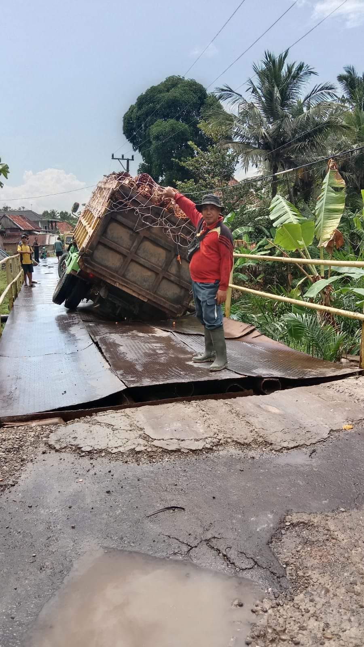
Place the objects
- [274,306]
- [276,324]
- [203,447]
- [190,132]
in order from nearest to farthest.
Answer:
[203,447] → [276,324] → [274,306] → [190,132]

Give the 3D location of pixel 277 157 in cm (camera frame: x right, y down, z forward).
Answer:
(448, -782, 2188)

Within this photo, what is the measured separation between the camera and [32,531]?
226 centimetres

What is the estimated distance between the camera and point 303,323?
575 cm

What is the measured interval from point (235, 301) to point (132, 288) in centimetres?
426

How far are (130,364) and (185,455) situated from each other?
1916mm

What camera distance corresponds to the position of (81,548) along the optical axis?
2137 mm

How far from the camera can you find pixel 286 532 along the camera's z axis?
2.26m

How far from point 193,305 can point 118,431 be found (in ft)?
19.4

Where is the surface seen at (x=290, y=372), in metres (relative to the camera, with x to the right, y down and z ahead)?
(1.06, 0.48, 4.54)

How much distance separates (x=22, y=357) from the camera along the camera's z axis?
5.39m

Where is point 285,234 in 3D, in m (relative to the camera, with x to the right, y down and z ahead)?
(1.52, -1.30, 6.82)

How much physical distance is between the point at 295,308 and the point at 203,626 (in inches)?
226

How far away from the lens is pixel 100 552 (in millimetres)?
2117

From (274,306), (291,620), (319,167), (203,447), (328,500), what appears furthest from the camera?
(319,167)

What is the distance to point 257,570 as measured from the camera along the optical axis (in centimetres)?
201

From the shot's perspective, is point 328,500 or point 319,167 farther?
point 319,167

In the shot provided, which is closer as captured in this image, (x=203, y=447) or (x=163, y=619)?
(x=163, y=619)

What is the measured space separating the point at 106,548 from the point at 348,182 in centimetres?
2494

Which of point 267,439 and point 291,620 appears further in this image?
point 267,439

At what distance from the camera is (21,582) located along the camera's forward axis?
195 cm

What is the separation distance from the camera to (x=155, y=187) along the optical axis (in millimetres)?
7223

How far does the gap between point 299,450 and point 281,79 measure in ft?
74.8
